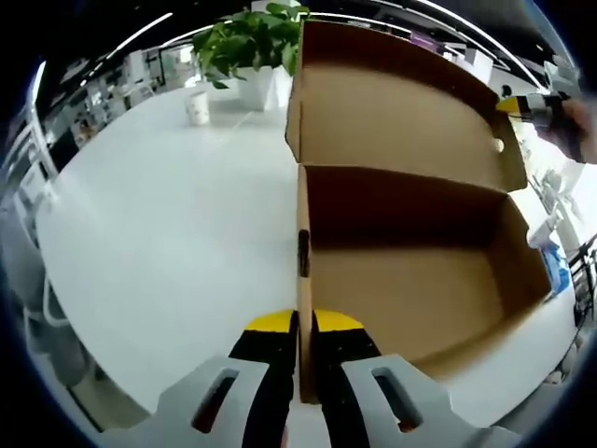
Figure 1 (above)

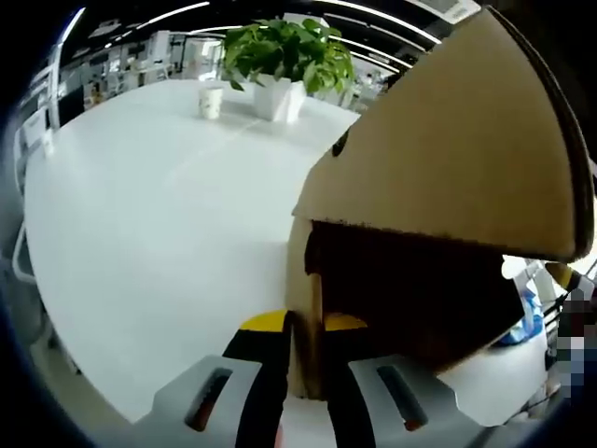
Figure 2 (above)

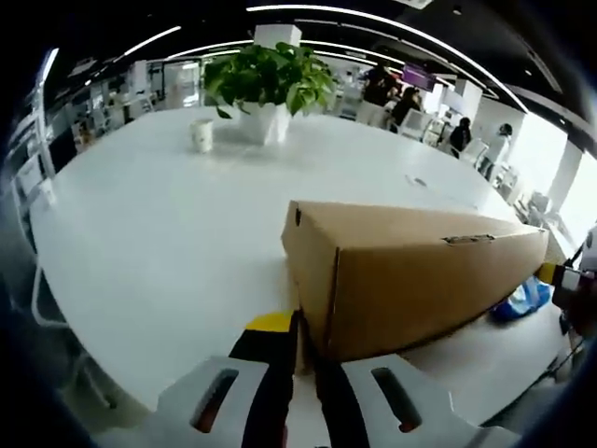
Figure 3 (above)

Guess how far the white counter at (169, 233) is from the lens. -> I'd estimate 25.4 centimeters.
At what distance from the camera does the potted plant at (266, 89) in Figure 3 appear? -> Somewhere near 38.3 centimeters.
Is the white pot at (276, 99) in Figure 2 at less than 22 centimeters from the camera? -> no
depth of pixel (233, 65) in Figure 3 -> Somewhere near 32.4 centimeters.
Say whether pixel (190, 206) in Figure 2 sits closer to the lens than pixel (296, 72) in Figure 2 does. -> yes
